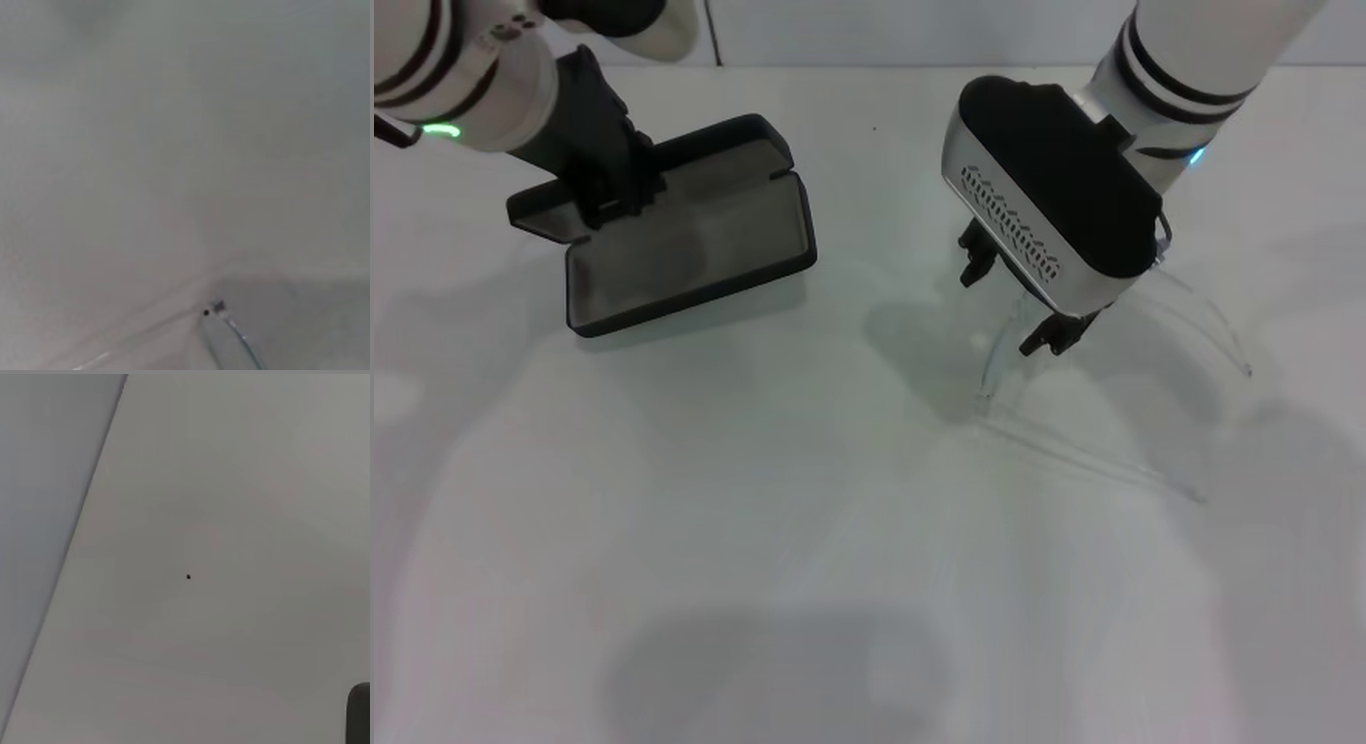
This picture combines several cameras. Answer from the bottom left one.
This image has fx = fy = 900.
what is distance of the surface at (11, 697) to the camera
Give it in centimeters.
41 centimeters
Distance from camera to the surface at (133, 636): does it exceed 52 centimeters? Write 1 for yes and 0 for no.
0
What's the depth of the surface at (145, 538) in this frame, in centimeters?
41 centimeters
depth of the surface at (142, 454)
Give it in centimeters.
43 centimeters
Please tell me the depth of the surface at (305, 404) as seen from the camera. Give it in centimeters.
39 centimeters
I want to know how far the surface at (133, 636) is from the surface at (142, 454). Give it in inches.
4 inches
